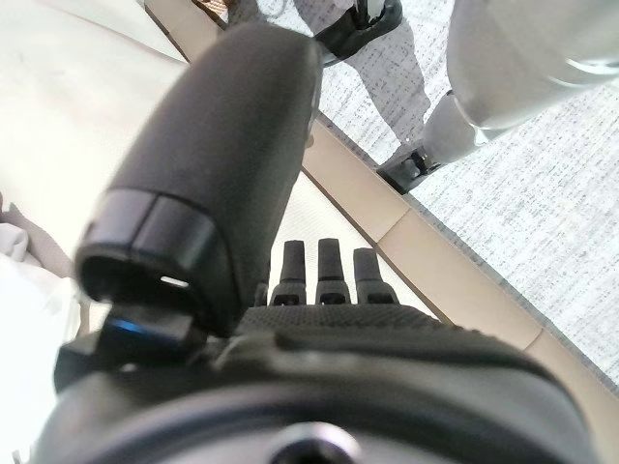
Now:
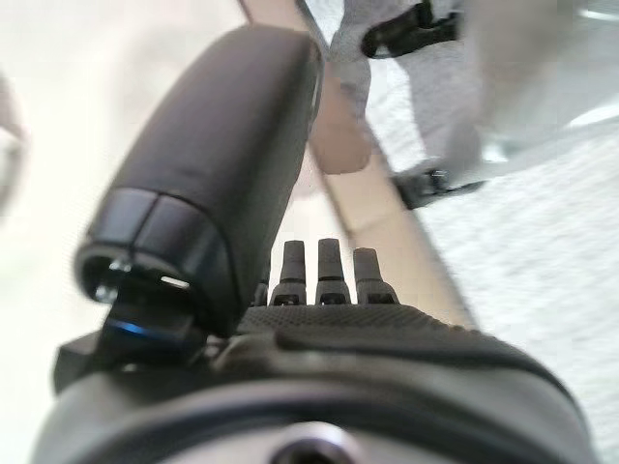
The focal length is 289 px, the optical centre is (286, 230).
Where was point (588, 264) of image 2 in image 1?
[570, 190]
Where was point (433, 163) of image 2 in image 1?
[410, 147]
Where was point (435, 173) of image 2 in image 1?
[418, 155]
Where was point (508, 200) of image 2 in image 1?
[485, 158]
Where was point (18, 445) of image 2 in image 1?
out of view
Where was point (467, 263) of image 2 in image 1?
[469, 223]
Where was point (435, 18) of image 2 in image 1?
[371, 18]
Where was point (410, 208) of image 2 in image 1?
[402, 193]
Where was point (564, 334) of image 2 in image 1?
[570, 257]
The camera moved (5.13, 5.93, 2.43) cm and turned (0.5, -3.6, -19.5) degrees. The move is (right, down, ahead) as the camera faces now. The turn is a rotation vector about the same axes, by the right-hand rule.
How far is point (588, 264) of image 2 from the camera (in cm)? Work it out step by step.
Match in image 1: (570, 190)
Lens distortion: small
Corrected for the turn = (570, 190) rotated by (-0.5, 3.6, 19.5) degrees = (604, 297)
Parallax in y = 297 - 264 = 33 px
Pixels from centre = 297 - 230 = 67 px
Depth = (focal length * move down - pixels from centre * move ahead) / parallax = (289 * 5.93 - 67 * 2.43) / 33 = (1713.77 - 162.81) / 33 = 1550.96 / 33 = 47.0 cm
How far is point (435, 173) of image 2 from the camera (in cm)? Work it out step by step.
Match in image 1: (418, 155)
Lens distortion: small
Corrected for the turn = (418, 155) rotated by (-0.5, 3.6, 19.5) degrees = (458, 208)
Parallax in y = 208 - 173 = 35 px
Pixels from centre = 208 - 230 = -22 px
Depth = (focal length * move down - pixels from centre * move ahead) / parallax = (289 * 5.93 - (-22) * 2.43) / 35 = (1713.77 - (-53.46)) / 35 = 1767.23 / 35 = 50.5 cm
